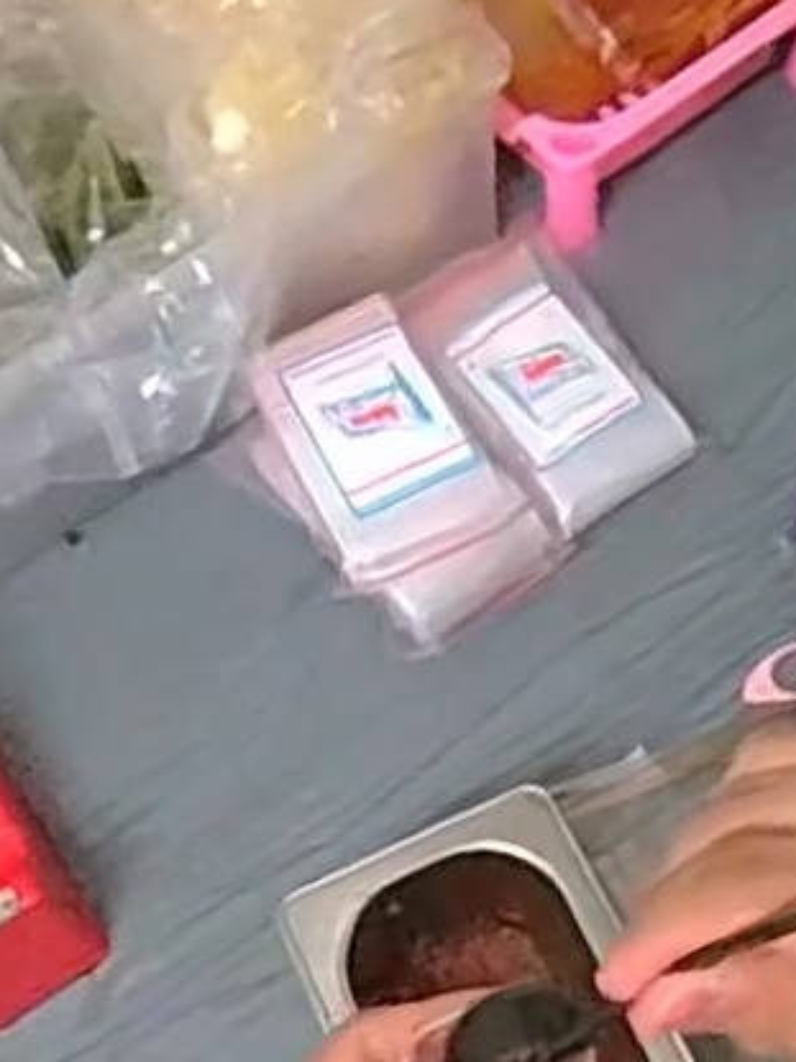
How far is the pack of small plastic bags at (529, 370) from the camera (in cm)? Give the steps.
Opposite edges: (457, 261), (634, 496)
Real size ≈ 13.8 cm
Apparent size = sqrt((634 - 457)^2 + (496 - 261)^2) = 294 px
Focal length ≈ 1590 px
Distance from the camera = focal length * real size / apparent size = 1590 * 13.8 / 294 = 74.6 cm
